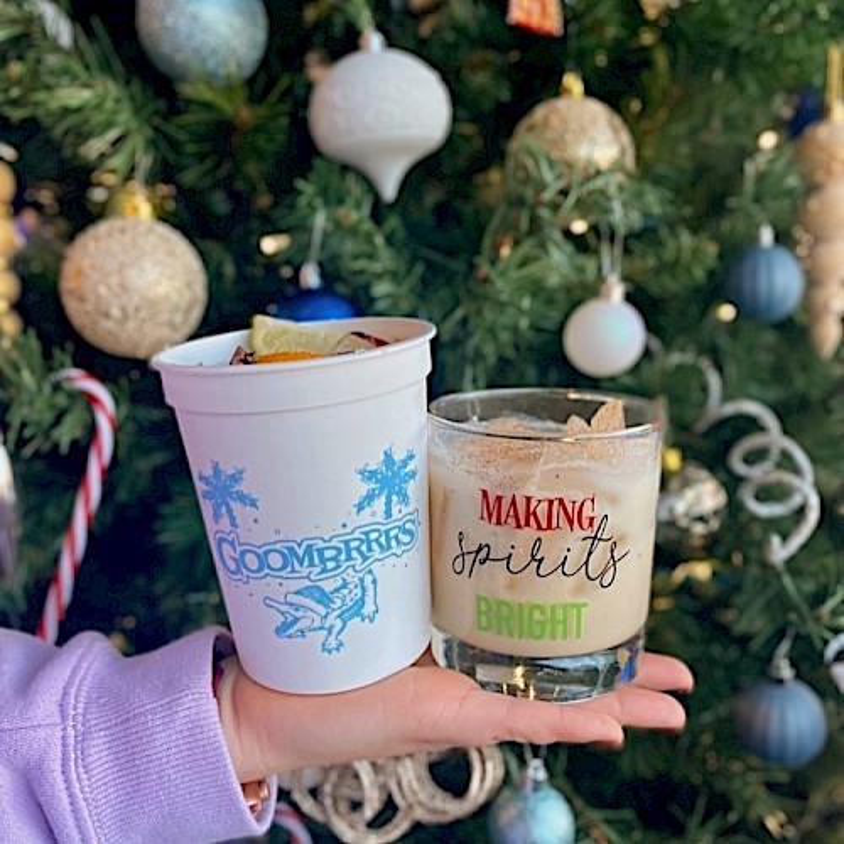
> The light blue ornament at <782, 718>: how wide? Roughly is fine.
6 cm
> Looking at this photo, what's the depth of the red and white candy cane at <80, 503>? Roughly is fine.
70 cm
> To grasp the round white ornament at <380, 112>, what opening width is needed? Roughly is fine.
8 cm
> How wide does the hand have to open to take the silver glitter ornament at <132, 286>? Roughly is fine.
7 cm
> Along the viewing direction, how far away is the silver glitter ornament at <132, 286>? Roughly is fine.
65 cm
